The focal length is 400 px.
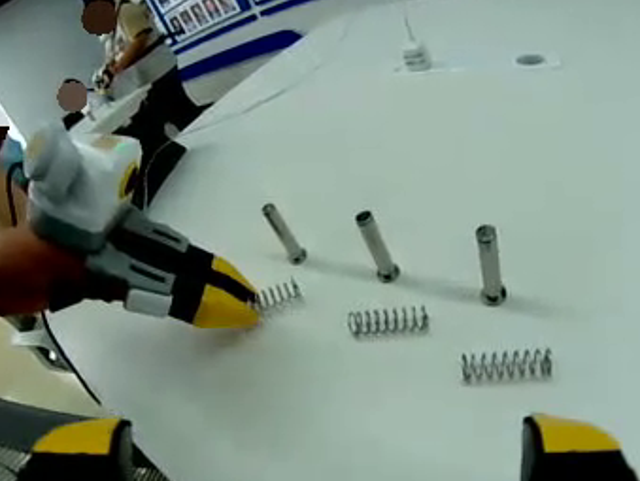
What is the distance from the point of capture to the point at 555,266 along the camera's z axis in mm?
227

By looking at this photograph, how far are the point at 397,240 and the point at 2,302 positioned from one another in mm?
303

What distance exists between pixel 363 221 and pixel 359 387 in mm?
103

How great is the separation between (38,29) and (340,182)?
4847mm

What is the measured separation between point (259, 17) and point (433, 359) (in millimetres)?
3065

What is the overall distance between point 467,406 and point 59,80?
489.2 cm

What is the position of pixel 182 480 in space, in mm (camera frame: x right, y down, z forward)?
(-93, 161, 220)

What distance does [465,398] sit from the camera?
0.195 meters

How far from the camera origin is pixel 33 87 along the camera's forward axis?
3.302 metres

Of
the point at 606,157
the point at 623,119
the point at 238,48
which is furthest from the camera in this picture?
the point at 238,48

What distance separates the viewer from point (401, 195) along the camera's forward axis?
13.62 inches

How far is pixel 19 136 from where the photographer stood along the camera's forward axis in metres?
3.289

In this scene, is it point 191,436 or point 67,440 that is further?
point 191,436

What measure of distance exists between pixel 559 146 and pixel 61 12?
16.828 ft

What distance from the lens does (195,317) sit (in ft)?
0.861

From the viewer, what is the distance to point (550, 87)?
1.243ft

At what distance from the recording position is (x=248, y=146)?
582 mm

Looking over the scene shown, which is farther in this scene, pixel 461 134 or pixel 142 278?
pixel 461 134

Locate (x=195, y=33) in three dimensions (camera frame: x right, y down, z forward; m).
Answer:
(-1.124, -1.855, 3.088)

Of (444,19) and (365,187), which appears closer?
(365,187)

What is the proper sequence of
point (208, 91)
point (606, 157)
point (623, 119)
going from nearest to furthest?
point (606, 157) → point (623, 119) → point (208, 91)

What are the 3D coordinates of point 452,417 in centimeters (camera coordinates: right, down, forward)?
(7.0, 9.6, 19.0)

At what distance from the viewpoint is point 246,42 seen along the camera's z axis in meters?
2.924
